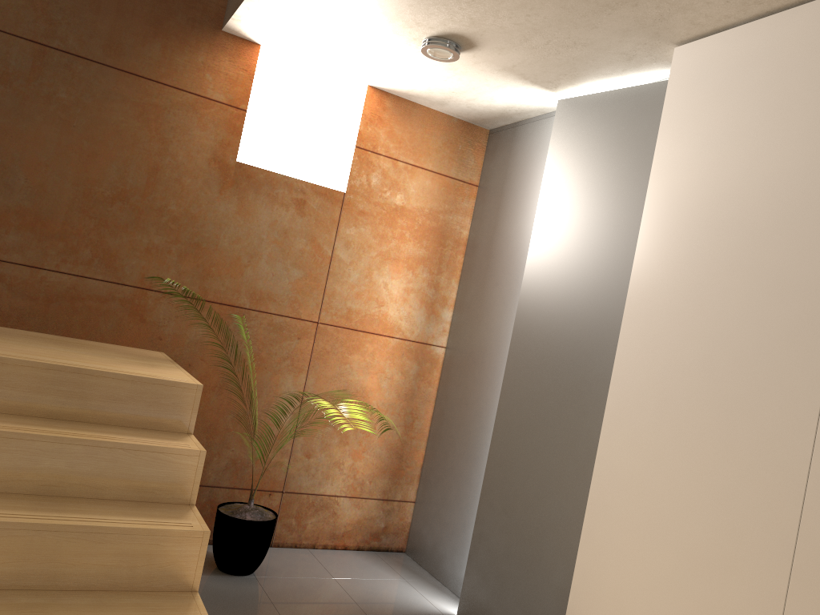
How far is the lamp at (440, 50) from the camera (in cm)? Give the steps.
Opposite edges: (422, 45), (460, 52)
Physical size ≈ 17.1 cm
Apparent size = sqrt((460 - 422)^2 + (52 - 45)^2) = 39 px
Focal length ≈ 710 px
Distance from the camera = focal length * physical size / apparent size = 710 * 17.1 / 39 = 311.3 cm
